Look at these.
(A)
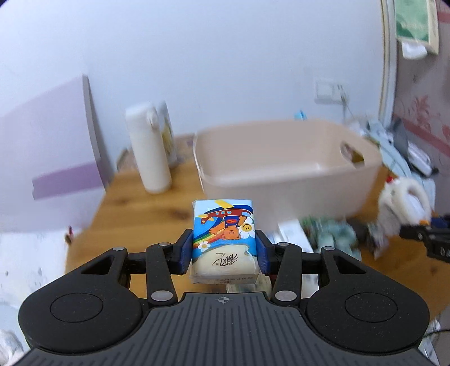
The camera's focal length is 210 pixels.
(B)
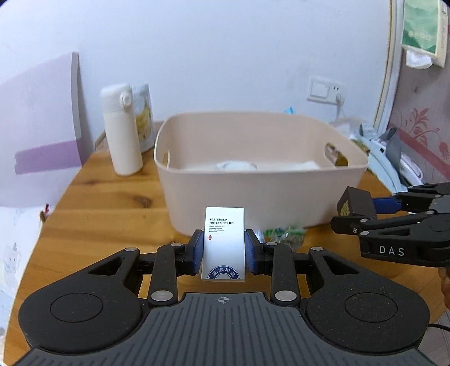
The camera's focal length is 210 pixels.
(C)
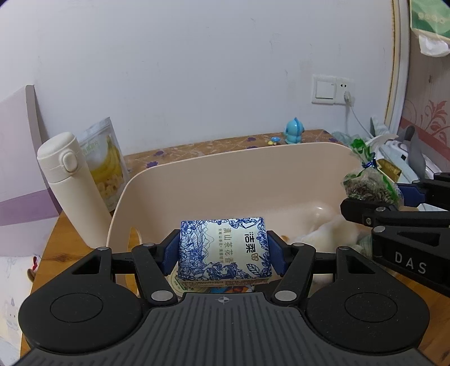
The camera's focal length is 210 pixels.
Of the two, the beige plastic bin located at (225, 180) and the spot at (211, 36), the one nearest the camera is the beige plastic bin located at (225, 180).
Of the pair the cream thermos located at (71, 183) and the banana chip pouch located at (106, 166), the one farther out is the banana chip pouch.
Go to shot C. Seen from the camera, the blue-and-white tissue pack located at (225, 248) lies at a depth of thirteen centimetres.
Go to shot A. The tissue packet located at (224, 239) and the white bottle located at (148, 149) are thirty centimetres apart.
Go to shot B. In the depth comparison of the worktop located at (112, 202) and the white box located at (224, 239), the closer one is the white box.
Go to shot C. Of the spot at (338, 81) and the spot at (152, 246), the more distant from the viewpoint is the spot at (338, 81).
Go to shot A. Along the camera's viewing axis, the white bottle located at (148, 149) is thirty-seven centimetres out.
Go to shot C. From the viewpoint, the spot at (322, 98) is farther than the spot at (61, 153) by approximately thirty-five centimetres.
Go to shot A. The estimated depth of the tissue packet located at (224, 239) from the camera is thirteen centimetres.
